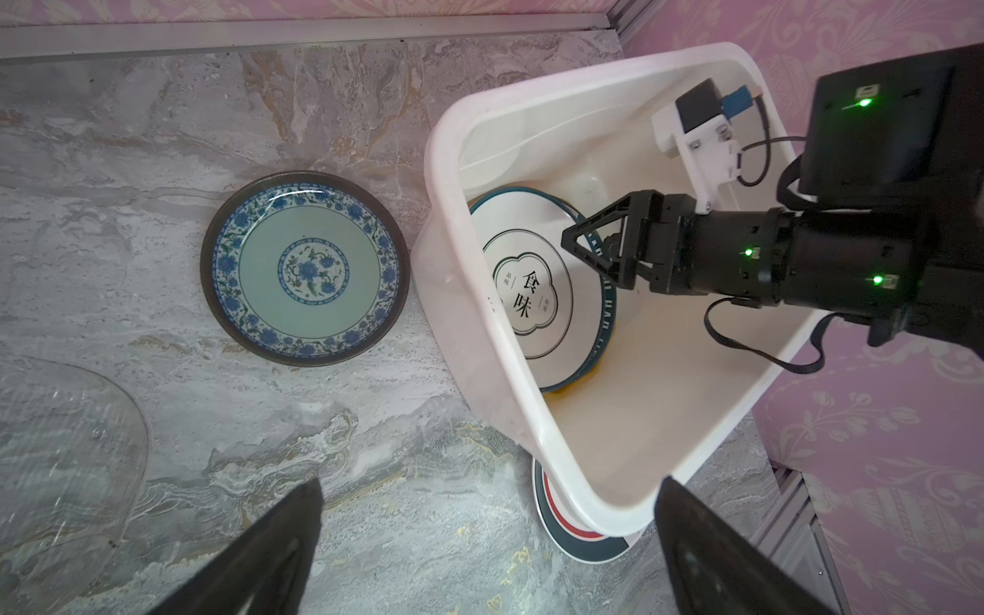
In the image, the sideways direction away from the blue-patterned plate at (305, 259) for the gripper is right.
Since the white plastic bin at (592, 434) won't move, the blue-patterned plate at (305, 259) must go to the right in the image to meet it.
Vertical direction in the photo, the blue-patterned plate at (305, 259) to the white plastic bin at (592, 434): down.
